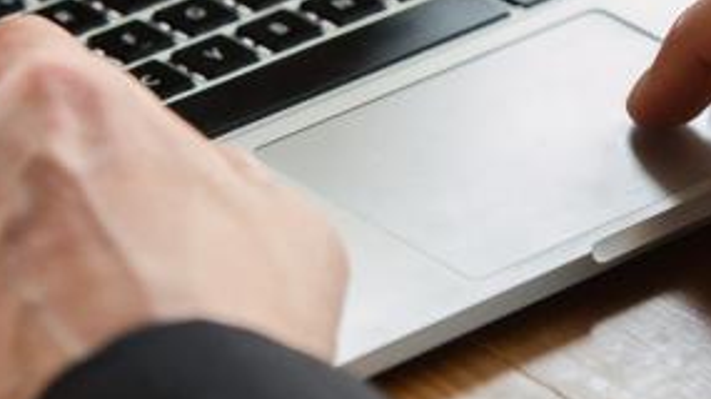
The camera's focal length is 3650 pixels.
From the viewpoint of this photo, the black keyboard key at <338, 61> is 33.4 inches away.
